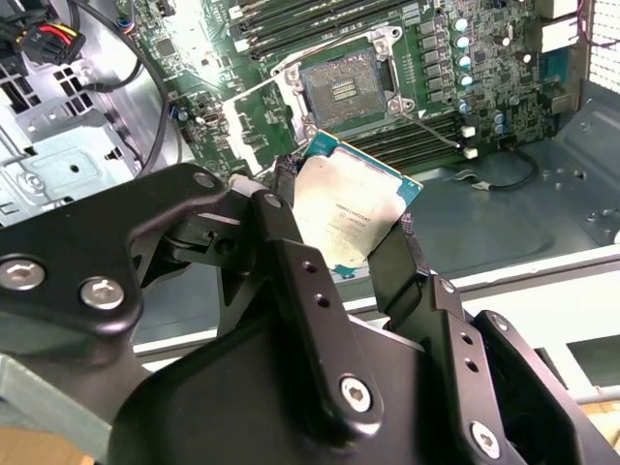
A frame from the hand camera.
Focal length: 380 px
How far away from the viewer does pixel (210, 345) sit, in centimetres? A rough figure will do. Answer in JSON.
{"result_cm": 7}
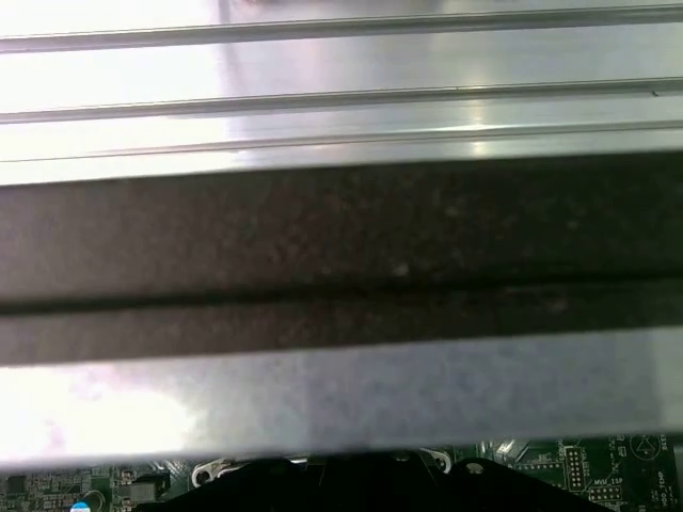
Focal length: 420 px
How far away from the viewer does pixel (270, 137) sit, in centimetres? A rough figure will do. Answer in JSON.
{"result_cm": 21}
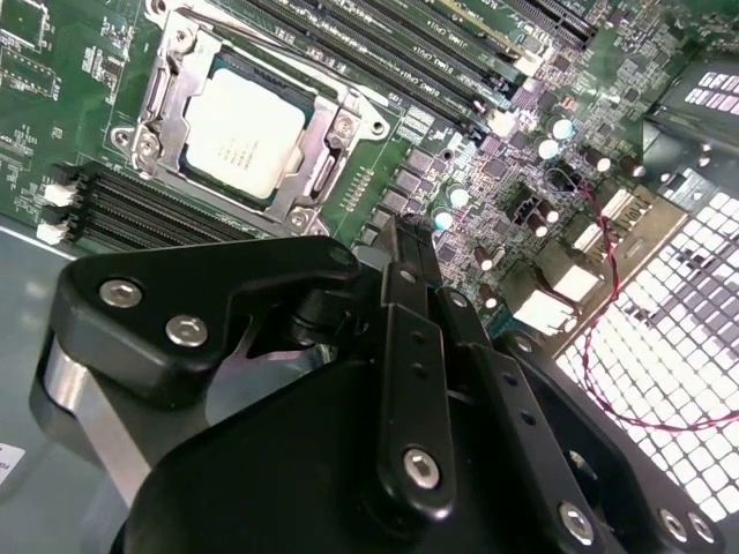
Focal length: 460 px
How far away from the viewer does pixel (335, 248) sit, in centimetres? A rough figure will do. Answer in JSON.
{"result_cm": 12}
